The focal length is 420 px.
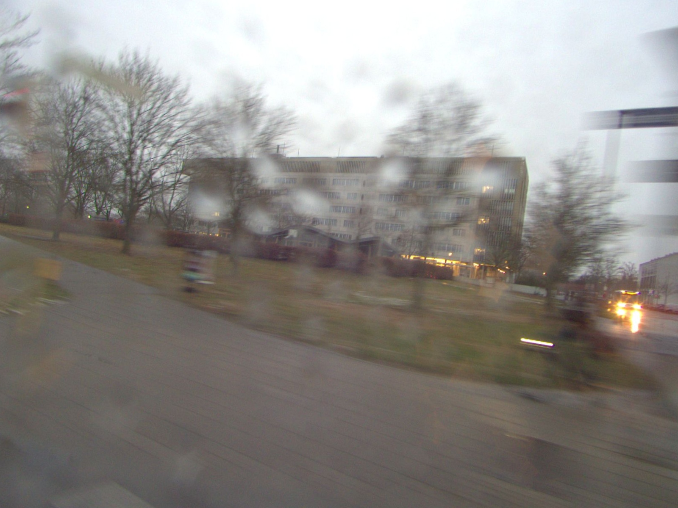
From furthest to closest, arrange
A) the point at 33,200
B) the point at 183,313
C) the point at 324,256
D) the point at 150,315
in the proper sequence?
the point at 324,256, the point at 183,313, the point at 150,315, the point at 33,200

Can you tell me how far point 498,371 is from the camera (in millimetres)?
7671

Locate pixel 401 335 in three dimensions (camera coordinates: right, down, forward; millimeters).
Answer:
(1448, 1825, 9813)

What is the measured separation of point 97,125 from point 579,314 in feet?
21.8

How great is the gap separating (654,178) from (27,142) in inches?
267

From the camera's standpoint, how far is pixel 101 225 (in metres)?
57.0

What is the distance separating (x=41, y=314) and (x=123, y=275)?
264 inches

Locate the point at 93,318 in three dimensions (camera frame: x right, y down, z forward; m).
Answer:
(-4.23, 1.07, 6.96)

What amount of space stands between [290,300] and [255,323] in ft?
17.1

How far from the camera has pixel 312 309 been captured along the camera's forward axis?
11751 millimetres

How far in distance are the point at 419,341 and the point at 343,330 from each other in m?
1.71

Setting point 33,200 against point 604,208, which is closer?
point 33,200

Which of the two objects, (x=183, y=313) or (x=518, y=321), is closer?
(x=183, y=313)

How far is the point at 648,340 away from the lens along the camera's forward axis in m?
18.8

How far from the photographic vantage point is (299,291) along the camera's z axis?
18396 millimetres

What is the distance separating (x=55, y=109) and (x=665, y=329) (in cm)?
665

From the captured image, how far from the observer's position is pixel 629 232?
20571mm

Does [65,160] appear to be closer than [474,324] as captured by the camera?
Yes

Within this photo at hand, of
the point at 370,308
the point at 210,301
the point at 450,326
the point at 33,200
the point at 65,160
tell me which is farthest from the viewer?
the point at 370,308

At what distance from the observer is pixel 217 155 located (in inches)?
418

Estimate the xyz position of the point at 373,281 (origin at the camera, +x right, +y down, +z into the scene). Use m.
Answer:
(3.10, 2.45, 37.94)

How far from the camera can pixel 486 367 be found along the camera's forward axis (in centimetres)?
780

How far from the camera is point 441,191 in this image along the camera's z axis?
673 inches
